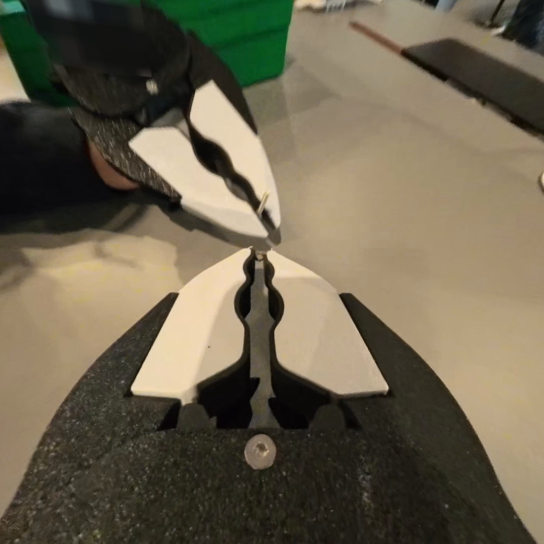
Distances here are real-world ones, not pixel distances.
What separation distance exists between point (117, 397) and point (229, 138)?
145 mm

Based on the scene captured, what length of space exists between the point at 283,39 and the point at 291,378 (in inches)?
15.31

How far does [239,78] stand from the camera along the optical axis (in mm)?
325

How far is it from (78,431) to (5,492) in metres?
0.143

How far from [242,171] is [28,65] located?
23.6 centimetres

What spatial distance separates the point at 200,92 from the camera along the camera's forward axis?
0.497 ft

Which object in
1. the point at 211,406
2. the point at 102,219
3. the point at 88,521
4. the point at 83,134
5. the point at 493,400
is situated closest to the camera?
the point at 88,521

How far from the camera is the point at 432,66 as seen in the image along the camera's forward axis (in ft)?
1.214

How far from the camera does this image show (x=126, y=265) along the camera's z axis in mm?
196

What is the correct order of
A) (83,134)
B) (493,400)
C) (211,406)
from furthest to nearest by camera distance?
(83,134)
(493,400)
(211,406)

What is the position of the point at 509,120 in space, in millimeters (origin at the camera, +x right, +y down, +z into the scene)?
(272, -175, 314)

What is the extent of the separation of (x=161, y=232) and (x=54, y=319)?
0.097 metres

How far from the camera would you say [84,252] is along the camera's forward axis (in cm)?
20.1

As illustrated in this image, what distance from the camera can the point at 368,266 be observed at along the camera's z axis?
7.94 inches

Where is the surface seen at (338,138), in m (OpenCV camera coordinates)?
(0.070, -0.144, 0.284)

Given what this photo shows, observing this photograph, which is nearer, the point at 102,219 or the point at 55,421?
the point at 55,421

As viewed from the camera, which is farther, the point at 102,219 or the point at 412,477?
the point at 102,219

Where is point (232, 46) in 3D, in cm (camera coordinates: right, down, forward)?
(-4.6, -25.4, 29.1)

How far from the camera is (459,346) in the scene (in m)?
0.172

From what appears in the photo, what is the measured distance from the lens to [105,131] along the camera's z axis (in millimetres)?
138

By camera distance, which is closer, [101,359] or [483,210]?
[101,359]

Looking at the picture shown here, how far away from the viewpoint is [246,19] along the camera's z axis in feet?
0.906

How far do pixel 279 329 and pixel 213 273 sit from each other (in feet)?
0.132
